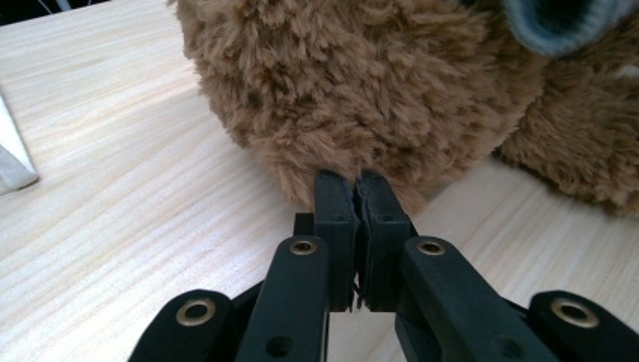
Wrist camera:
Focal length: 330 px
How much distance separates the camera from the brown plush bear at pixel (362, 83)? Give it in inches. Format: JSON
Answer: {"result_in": 3.6}
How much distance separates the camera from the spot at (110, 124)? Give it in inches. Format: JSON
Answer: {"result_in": 7.3}
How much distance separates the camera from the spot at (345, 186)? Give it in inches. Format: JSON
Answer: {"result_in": 3.6}
